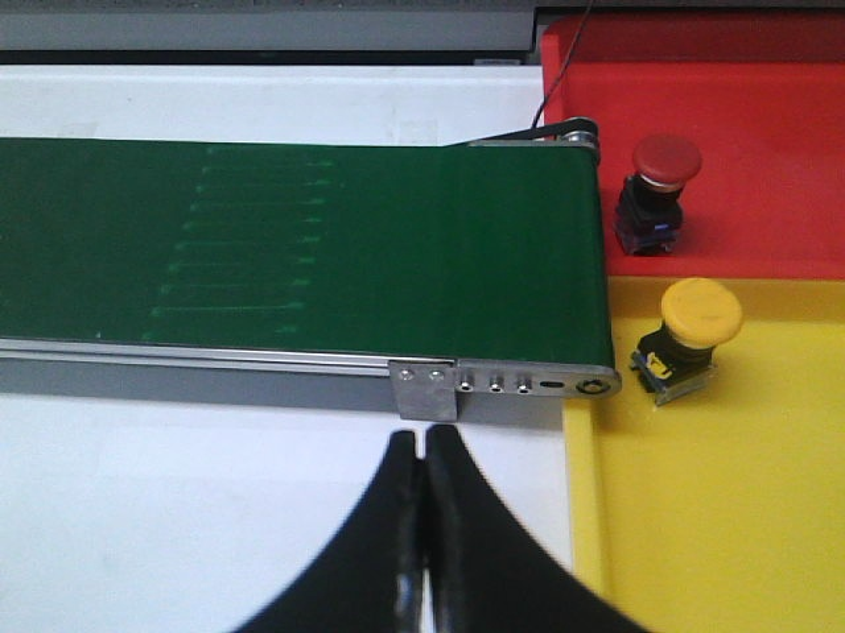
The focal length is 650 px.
1. Tearing strips off a print of this image starting at its bottom, which of the red button at pixel 667,158 or the yellow button at pixel 703,313 is torn away first?
Options: the yellow button | the red button
the yellow button
2. Suppose someone pokes the yellow button at pixel 703,313 so it slides left in the picture; does it go away from the centre or toward the centre of the frame?
Options: away from the centre | toward the centre
toward the centre
3. Where would the adjoining yellow plastic tray at pixel 708,495 land, top or bottom, once the image is given a quarter-turn clockwise?
Options: bottom | top
bottom
